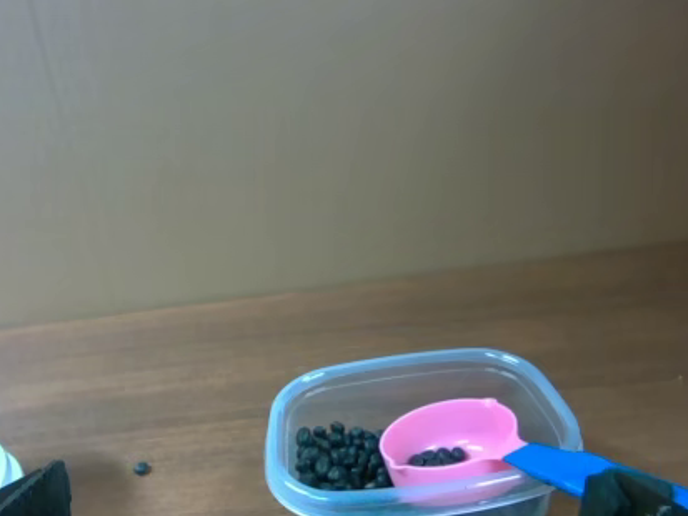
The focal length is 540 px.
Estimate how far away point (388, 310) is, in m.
0.56
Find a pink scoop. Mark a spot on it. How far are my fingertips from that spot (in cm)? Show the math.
Where the fingertips would meet: at (331, 496), depth ≈ 9.5 cm
Pink scoop: at (473, 425), depth ≈ 31.7 cm
Ahead = object depth - fingertip depth = 31.7 - 9.5 = 22.2 cm
Right of the fingertips ≈ 8.3 cm
Down from the fingertips ≈ 4.0 cm
Total distance = √(ahead² + right² + down²) = √(22.2² + 8.3² + 4.0²) = 24.0 cm
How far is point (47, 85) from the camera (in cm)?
53.0
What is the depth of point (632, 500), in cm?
8.3
